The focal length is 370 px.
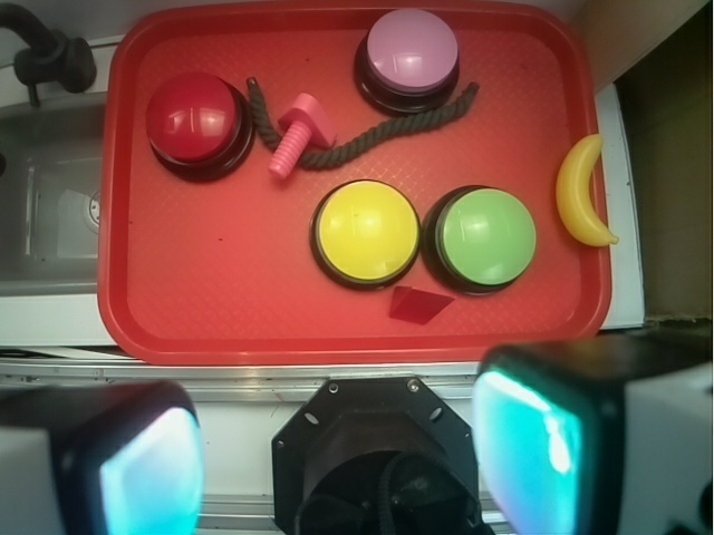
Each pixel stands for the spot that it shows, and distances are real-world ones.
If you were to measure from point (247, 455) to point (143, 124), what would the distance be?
0.929 feet

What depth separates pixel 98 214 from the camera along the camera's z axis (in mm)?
299

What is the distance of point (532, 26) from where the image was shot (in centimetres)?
30.1

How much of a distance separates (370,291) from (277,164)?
0.120 meters

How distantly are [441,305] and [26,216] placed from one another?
0.360 metres

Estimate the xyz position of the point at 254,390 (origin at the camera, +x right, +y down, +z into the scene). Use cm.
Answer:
(-6.5, 9.1, 28.2)

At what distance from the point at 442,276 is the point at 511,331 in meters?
0.075

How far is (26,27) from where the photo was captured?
0.781ft

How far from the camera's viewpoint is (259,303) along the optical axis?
29.1cm

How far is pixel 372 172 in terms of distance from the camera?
0.296 meters

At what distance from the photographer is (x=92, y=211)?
299 millimetres

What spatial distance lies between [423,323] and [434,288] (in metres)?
0.029

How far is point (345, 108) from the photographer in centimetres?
30.1

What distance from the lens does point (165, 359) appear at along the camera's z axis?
0.278 meters

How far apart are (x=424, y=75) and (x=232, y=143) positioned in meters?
0.154

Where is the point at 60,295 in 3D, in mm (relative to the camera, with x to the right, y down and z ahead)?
(-232, 19, 293)

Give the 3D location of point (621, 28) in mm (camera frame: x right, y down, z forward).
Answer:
(214, -185, 247)

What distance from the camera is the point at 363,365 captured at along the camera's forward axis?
280 mm
